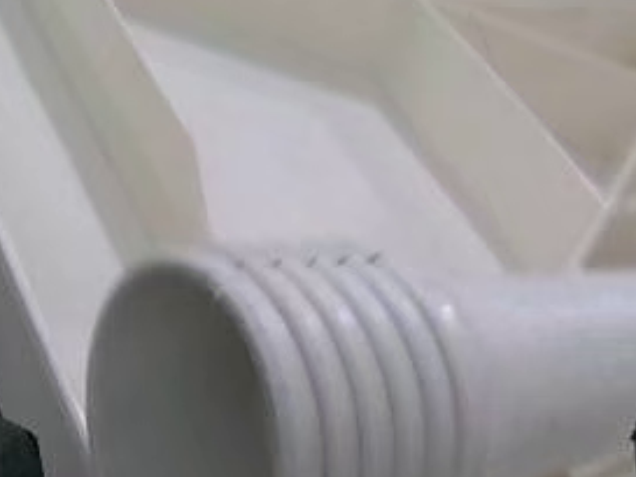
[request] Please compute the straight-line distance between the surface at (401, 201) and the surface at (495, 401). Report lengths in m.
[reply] ~0.124 m
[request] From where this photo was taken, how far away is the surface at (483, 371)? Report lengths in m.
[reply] ~0.109 m
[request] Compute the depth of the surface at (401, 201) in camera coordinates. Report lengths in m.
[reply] ~0.231 m
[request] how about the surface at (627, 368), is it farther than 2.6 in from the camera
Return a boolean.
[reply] True
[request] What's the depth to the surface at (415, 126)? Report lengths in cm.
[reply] ~25.0 cm
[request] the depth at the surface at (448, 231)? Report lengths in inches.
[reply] ~9.0 in
